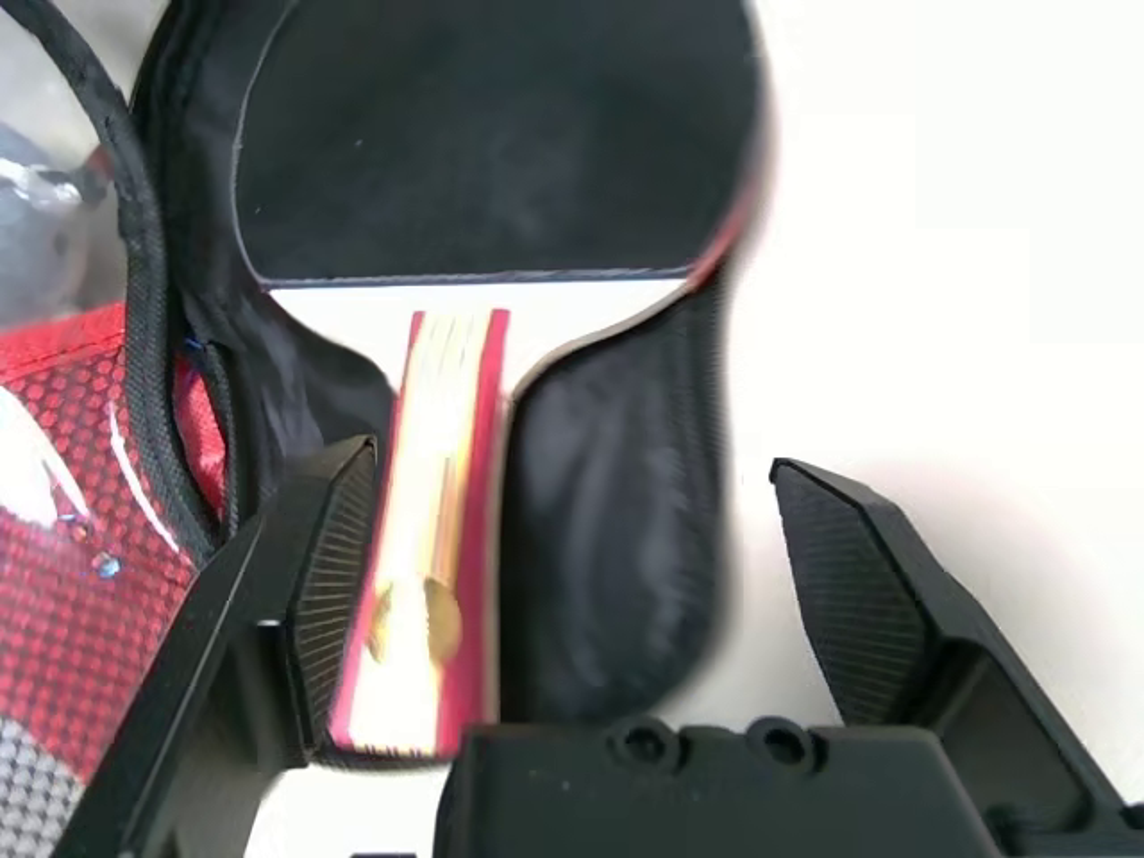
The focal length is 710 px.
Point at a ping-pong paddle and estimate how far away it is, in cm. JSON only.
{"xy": [483, 183], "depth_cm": 19.0}
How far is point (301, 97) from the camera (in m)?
0.205
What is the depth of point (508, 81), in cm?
19.7
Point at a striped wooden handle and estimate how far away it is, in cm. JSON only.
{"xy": [419, 674], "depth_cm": 15.1}
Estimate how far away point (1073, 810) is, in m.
0.072
